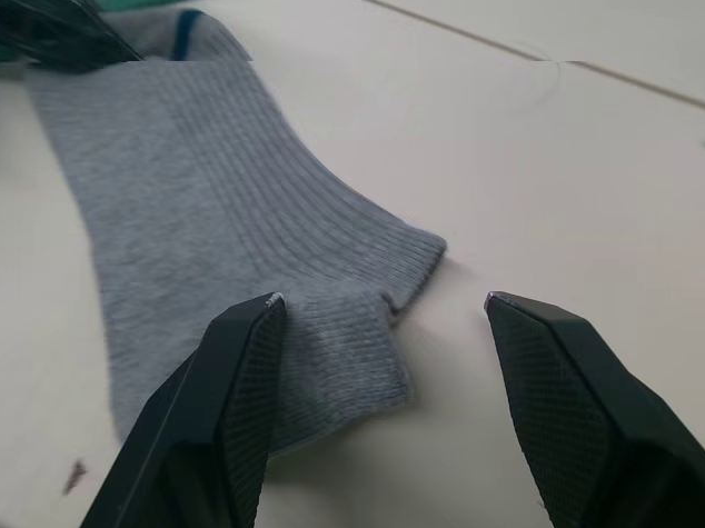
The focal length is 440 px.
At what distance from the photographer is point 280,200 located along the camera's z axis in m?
0.14

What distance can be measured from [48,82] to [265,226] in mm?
126

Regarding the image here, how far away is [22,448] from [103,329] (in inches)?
1.33

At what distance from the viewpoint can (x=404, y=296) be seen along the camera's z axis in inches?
4.47

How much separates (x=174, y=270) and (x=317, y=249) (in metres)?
0.04

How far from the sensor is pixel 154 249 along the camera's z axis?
0.396 ft

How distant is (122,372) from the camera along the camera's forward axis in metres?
0.10

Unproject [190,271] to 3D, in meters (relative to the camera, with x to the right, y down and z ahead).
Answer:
(-0.044, 0.002, 0.116)

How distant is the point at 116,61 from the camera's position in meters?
0.18

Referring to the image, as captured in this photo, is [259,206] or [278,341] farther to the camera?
[259,206]

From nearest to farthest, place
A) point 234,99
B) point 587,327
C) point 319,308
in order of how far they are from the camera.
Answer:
point 587,327
point 319,308
point 234,99

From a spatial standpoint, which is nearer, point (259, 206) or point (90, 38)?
point (259, 206)

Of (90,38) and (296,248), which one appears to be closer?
(296,248)

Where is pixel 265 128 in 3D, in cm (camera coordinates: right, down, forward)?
(-3.2, -4.9, 15.6)

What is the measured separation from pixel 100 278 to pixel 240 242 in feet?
0.12

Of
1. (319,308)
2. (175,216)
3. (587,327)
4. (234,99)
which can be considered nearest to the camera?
(587,327)

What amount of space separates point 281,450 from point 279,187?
79 millimetres

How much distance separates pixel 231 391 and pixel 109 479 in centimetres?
1.9

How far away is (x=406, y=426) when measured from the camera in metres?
0.10

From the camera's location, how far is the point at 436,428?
98 mm

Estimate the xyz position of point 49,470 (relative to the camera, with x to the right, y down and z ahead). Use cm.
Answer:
(-7.2, 4.9, 10.2)

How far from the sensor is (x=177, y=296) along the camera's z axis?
0.11m

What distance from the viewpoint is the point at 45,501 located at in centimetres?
9.9
